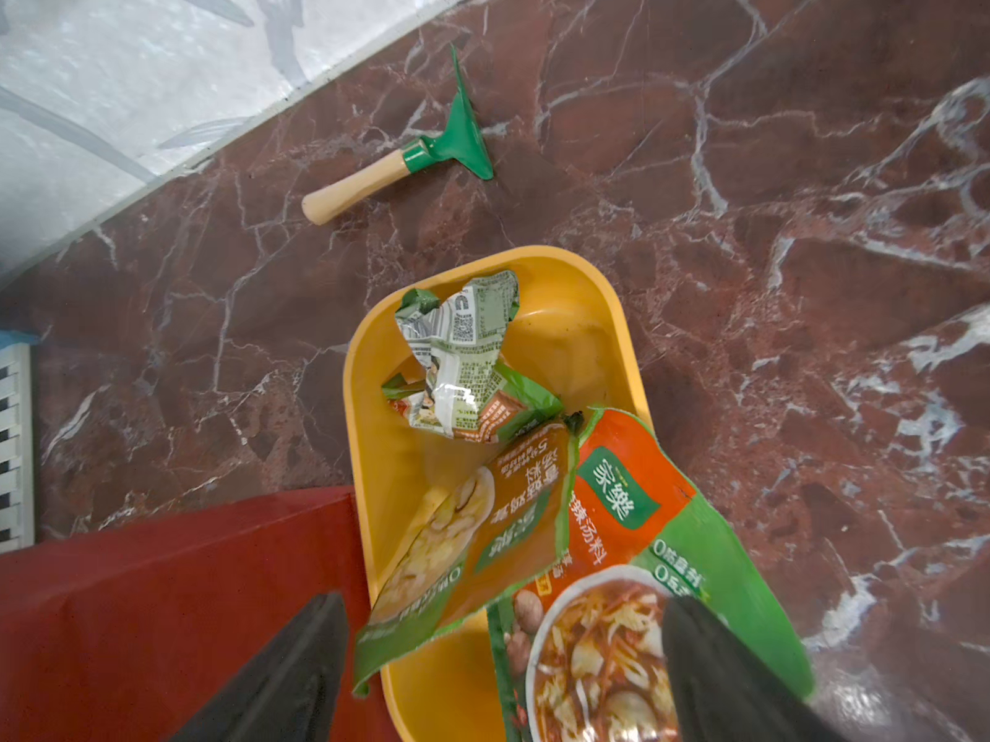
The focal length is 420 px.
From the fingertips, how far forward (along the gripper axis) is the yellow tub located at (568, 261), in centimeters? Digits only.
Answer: 15.3
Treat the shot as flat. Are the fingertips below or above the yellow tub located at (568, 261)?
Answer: Below.
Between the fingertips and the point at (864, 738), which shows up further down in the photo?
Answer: The point at (864, 738).
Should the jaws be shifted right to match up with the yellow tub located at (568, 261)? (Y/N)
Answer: Y.
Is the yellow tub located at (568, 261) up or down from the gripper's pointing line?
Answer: up
